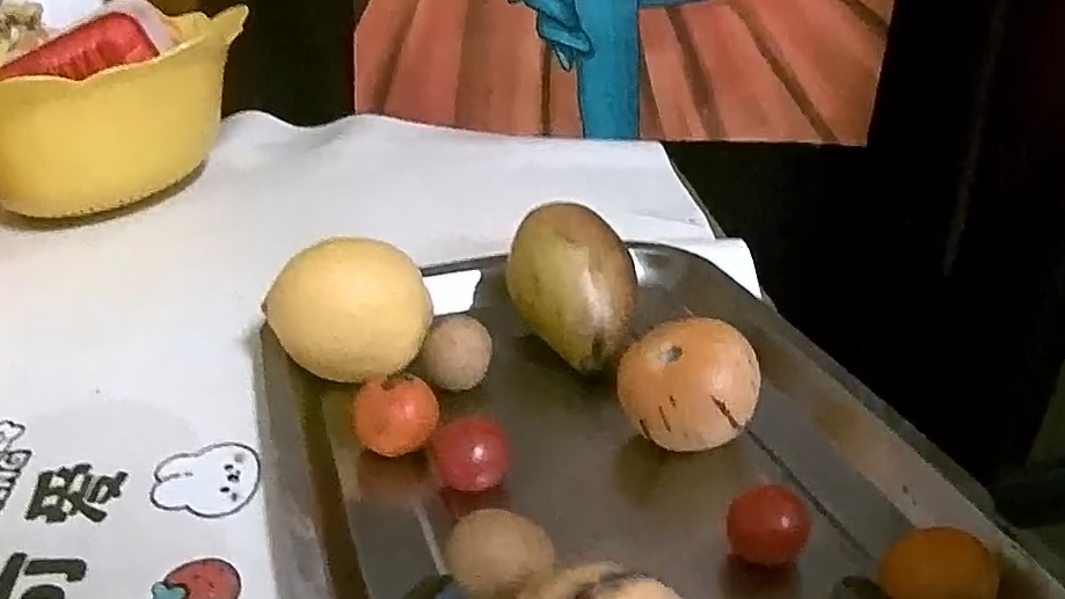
(1) After swapping the positions of the red cherry tomato at column 770, row 524 and the tiny tangerine at column 938, row 571 in an editor, which side of the tiny tangerine at column 938, row 571 is the red cherry tomato at column 770, row 524 on, left or right?
Solution: right
(2) Passing an item from the spot of the red cherry tomato at column 770, row 524 to the spot of the tiny tangerine at column 938, row 571, which image direction does it move: right or left?
Solution: right
